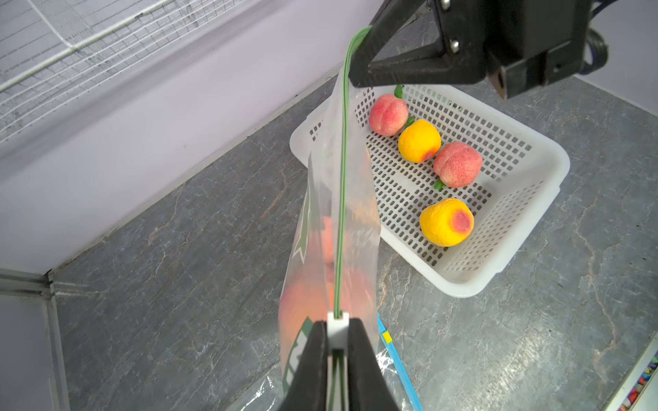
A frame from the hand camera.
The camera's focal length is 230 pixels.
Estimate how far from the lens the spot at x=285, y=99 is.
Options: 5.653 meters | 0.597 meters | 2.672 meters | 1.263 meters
0.597 meters
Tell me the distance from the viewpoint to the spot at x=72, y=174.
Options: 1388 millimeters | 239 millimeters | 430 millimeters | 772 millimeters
430 millimeters
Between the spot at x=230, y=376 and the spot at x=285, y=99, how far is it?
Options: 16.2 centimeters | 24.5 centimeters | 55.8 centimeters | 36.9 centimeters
55.8 centimeters
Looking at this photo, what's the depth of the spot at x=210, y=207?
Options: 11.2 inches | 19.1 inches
19.1 inches
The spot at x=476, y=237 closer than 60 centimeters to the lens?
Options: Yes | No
Yes
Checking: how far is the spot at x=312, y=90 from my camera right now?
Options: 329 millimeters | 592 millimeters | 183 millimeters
592 millimeters
